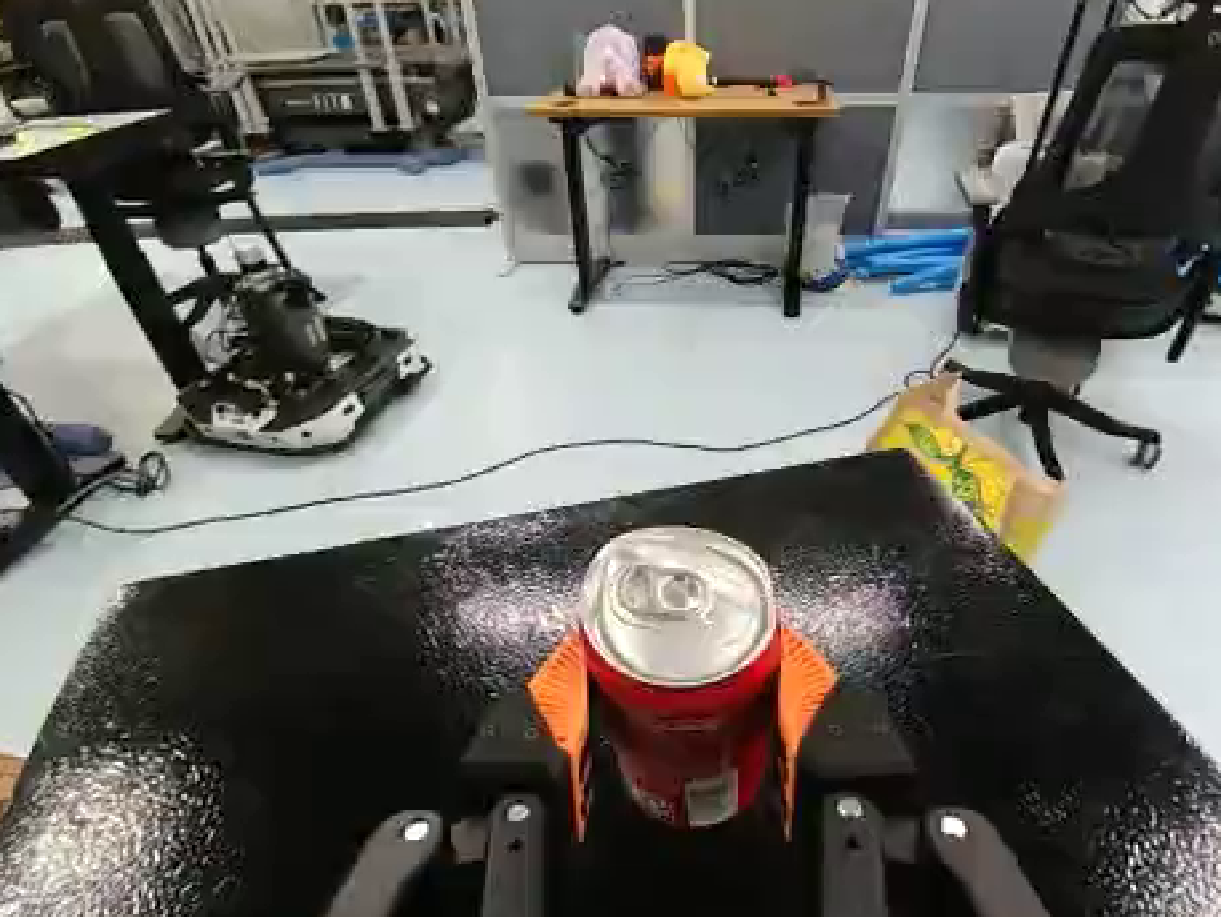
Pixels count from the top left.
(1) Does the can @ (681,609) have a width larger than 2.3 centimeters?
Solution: yes
